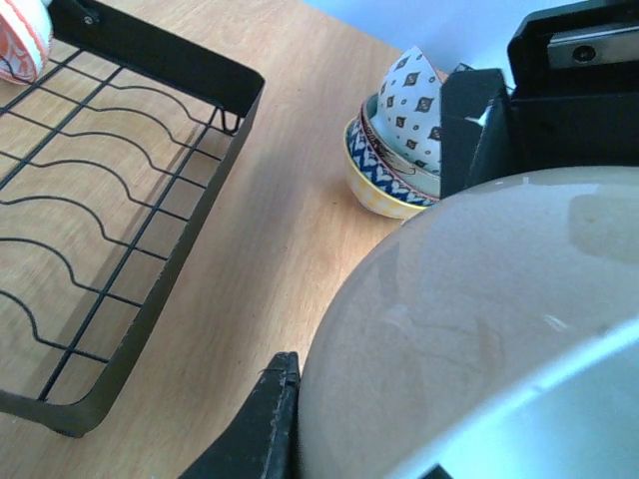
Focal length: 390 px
Input: How much lateral travel brings the tool tip in line with the patterned bowl seen at (369, 195)? Reply in plain English.
Output: Something like 0.042 m to the right.
Input: How much lateral travel brings the tool tip in line with the rack seen at (114, 174)? Reply in plain English.
Output: Something like 0.162 m to the left.
